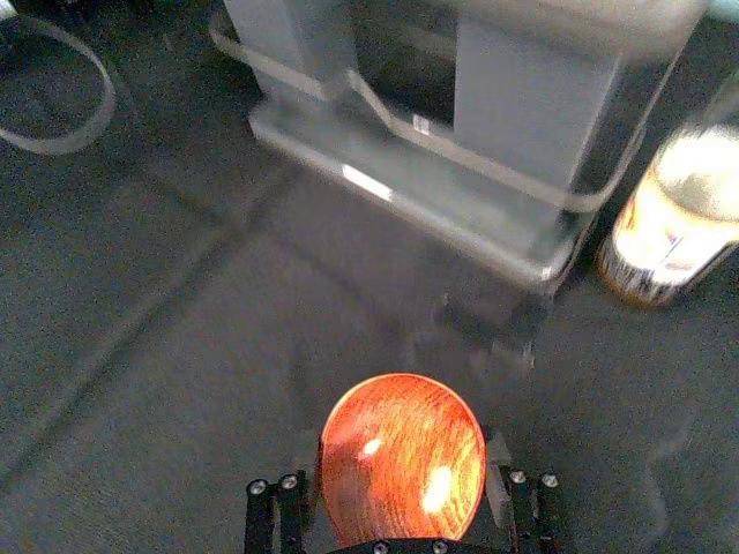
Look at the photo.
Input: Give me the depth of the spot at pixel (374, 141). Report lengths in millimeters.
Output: Around 305 mm
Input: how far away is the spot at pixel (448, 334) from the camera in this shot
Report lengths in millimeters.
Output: Around 260 mm
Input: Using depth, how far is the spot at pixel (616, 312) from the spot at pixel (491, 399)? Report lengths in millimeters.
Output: Around 85 mm
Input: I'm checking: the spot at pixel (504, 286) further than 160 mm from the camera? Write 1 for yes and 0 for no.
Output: 1
